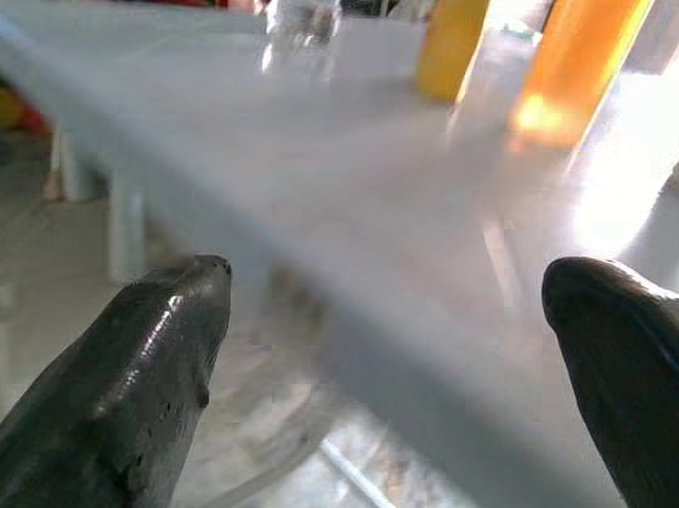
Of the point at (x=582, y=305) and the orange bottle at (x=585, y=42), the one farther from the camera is the orange bottle at (x=585, y=42).
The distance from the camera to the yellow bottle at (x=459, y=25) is 0.333 metres.
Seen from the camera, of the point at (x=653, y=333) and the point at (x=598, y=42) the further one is the point at (x=598, y=42).
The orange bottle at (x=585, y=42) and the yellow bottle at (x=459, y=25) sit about 0.083 metres from each other.
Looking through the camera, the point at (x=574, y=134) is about 0.322 metres away.
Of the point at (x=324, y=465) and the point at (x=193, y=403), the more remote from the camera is the point at (x=324, y=465).
